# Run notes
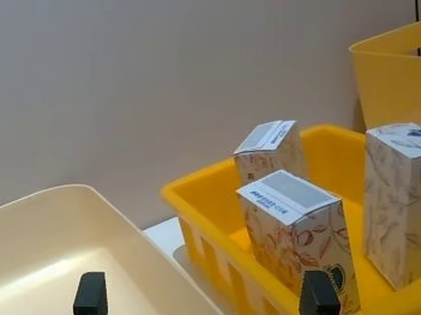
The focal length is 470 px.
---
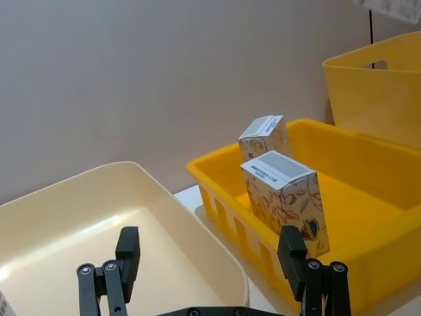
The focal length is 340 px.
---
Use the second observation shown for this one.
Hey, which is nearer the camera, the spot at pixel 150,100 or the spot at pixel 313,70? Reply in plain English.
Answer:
Looking at the spot at pixel 150,100 and the spot at pixel 313,70, what sits nearer the lens is the spot at pixel 150,100.
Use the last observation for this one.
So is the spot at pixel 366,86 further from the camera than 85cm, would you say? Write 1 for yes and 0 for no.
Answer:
0
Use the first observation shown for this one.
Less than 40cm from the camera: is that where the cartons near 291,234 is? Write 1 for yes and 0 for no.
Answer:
1
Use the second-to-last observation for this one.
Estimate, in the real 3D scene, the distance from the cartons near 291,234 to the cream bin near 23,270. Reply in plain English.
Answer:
The actual distance between the cartons near 291,234 and the cream bin near 23,270 is close to 30.4cm.
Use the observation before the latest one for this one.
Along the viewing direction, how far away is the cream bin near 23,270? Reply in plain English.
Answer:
Looking through the camera, the cream bin near 23,270 is about 44.3cm away.
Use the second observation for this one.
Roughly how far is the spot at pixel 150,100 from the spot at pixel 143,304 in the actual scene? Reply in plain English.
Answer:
The estimated distance from the spot at pixel 143,304 to the spot at pixel 150,100 is 26.3cm.
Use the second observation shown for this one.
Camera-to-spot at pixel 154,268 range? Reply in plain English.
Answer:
Looking through the camera, the spot at pixel 154,268 is about 35.4cm away.
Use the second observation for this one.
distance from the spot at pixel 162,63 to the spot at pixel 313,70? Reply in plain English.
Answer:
The straight-line distance between the spot at pixel 162,63 and the spot at pixel 313,70 is 24.9cm.
